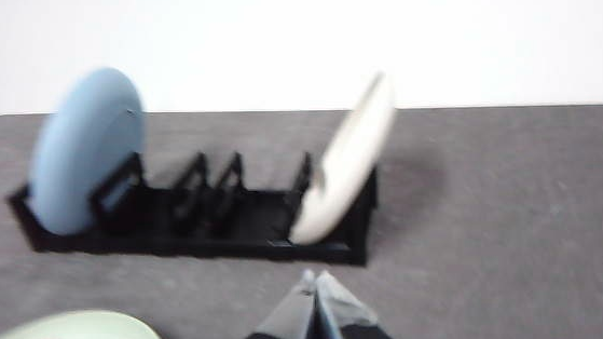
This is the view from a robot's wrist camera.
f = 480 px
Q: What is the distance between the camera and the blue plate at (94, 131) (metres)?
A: approx. 0.488 metres
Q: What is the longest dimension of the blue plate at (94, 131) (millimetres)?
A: approx. 172 millimetres
